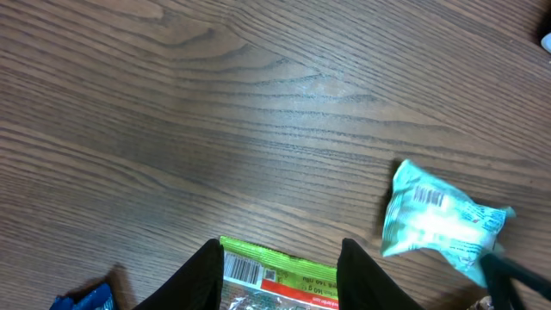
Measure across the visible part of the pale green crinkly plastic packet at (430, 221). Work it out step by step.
Actual span ≈ 10.8 cm
Edge pixels: (389, 205), (496, 248)
Apparent span = √((496 - 389)² + (248 - 205)²) = 115 px
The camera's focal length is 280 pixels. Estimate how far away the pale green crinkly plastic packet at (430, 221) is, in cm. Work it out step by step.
Depth = focal length × actual span / apparent span = 280 × 10.8 / 115 = 26.3 cm
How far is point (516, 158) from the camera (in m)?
0.275
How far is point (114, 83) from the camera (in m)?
0.216
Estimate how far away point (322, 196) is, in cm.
25.7
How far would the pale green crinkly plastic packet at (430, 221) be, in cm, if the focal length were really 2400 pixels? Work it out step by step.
Depth = focal length × actual span / apparent span = 2400 × 10.8 / 115 = 225.4 cm
